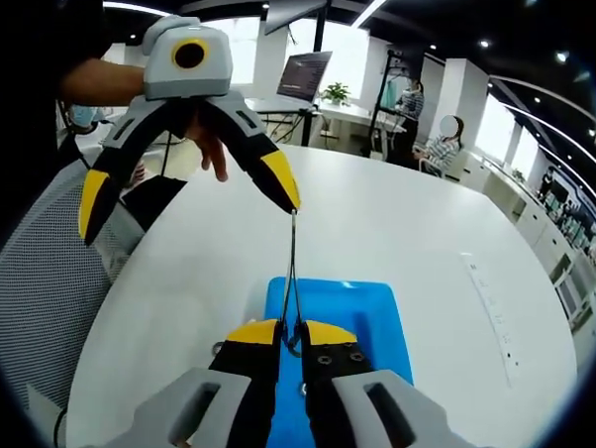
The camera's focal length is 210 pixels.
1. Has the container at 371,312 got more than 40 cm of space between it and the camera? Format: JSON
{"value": false}
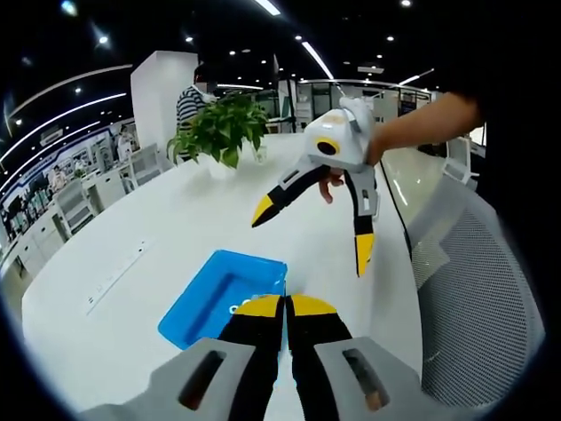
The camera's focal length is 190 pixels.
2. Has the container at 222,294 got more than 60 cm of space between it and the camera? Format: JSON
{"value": false}
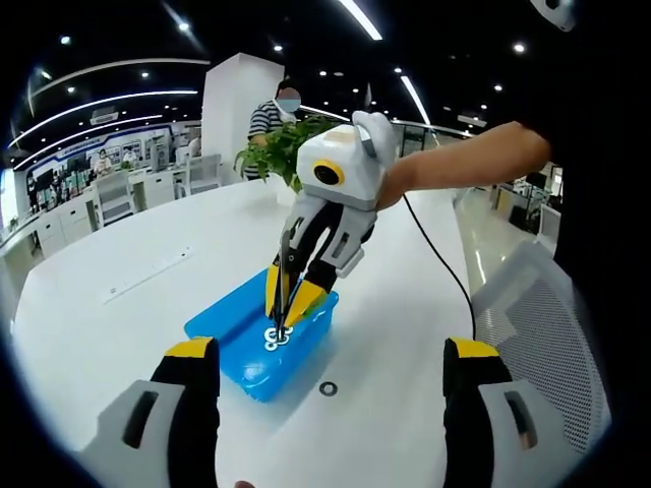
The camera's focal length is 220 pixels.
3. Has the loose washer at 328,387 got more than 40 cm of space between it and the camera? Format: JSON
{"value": false}
